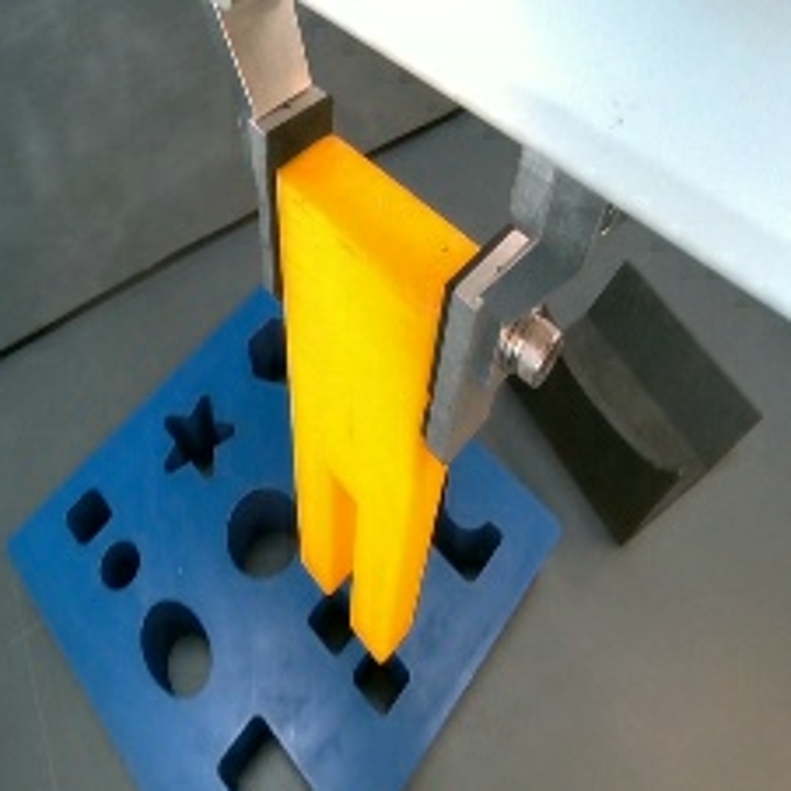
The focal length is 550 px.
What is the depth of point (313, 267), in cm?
14.0
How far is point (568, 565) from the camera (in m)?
0.352
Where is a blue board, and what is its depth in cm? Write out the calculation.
Location: (159, 544)
Endpoints: (71, 477), (432, 736)
Apparent size = √((432 − 71)² + (736 − 477)²) = 444 px
Actual size ≈ 23.5 cm
Depth = focal length × actual size / apparent size = 550 × 23.5 / 444 = 29.1 cm
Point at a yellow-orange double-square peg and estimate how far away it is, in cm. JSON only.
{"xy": [365, 267], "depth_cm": 12.5}
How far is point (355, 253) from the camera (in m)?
0.126
